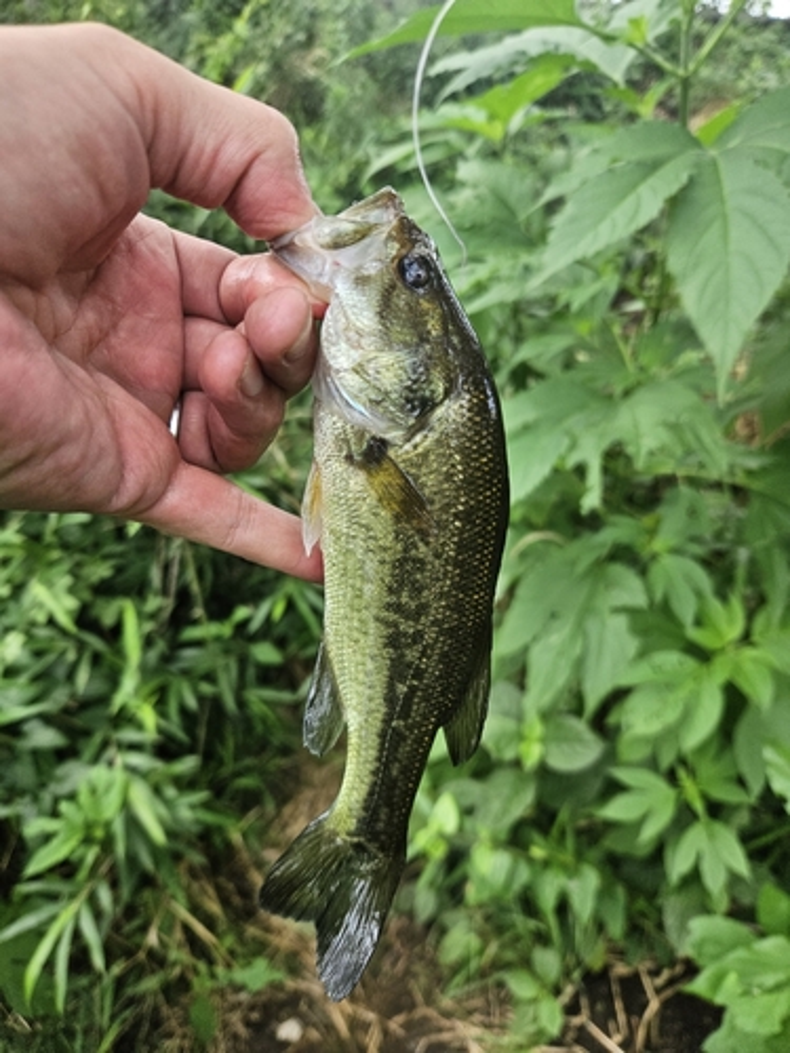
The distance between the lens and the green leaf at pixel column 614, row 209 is 19.5 in.
